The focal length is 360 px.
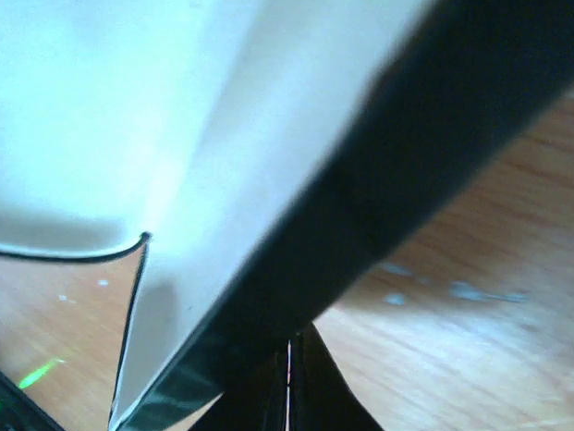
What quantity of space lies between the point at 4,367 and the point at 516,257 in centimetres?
46.2

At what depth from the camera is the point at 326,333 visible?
0.364 ft

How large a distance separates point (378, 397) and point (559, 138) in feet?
0.288

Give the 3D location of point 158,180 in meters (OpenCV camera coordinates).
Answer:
(-0.039, -0.011, 0.110)

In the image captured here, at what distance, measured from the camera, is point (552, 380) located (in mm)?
82

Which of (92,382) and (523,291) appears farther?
(92,382)

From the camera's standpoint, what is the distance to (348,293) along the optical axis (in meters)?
0.100

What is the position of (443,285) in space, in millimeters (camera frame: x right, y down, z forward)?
(37, 16, 85)

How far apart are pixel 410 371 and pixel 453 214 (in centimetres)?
5.0

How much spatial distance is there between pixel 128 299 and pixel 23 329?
16.8 centimetres

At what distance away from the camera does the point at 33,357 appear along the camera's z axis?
11.32 inches

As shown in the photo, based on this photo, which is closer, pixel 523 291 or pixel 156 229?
pixel 523 291

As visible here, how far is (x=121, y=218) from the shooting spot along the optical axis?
122 mm

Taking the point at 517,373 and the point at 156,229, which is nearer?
the point at 517,373

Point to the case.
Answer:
(378, 176)

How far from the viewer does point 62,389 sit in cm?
28.7

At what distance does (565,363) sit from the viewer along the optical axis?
0.079m

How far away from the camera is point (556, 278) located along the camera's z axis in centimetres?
7.2
